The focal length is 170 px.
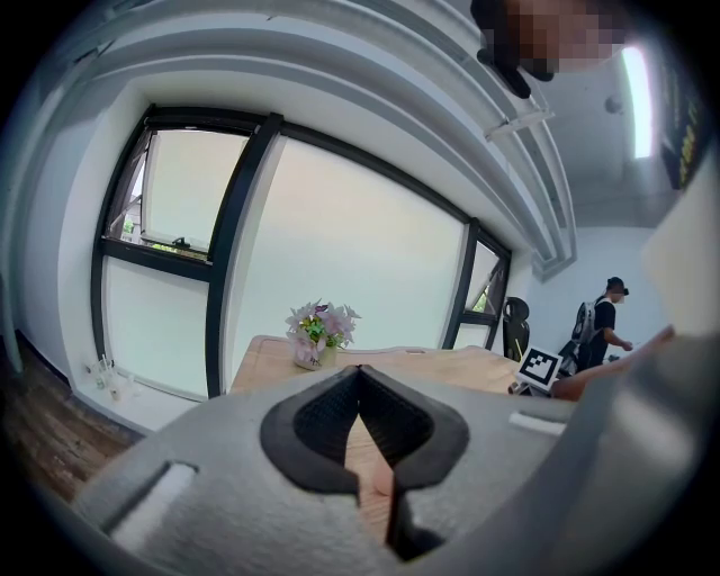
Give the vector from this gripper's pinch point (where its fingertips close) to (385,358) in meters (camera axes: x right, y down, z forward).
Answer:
(0.090, 0.226, 0.513)

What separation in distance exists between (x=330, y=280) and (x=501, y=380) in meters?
0.966

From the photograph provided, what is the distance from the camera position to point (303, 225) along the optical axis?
861mm

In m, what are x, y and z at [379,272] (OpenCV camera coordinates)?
(0.125, -0.084, 1.071)

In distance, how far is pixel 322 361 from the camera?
43.9 cm

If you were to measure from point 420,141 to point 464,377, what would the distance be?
1108 mm

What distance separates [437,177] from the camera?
36.98 inches

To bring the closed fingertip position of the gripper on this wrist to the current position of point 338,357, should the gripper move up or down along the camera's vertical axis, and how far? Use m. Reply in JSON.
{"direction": "down", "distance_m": 0.188}

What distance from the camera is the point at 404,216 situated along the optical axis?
1093mm

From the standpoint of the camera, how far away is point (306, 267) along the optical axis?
898mm

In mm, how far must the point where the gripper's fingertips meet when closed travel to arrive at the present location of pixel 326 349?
364

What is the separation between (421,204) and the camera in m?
1.137

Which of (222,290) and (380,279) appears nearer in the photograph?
(222,290)

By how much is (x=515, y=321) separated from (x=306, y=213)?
1.576 metres

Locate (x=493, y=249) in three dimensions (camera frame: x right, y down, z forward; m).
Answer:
(1.446, -0.399, 1.550)

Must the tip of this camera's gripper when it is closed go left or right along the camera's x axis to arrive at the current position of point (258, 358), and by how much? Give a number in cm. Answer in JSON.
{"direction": "left", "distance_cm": 28.7}

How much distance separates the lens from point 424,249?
46.90 inches

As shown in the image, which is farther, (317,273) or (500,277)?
(500,277)

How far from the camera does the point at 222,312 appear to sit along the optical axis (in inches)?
26.76

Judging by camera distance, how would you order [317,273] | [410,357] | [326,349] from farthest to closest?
1. [317,273]
2. [410,357]
3. [326,349]

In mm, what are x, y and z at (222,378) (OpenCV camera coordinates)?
(-762, 514, 721)

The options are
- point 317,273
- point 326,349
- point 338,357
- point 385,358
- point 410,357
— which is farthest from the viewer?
point 317,273

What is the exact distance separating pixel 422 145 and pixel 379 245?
0.621 meters

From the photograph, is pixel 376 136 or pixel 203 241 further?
pixel 376 136

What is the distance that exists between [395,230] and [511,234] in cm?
124.7

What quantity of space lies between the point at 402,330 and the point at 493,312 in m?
1.412

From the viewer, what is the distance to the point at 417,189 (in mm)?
1061
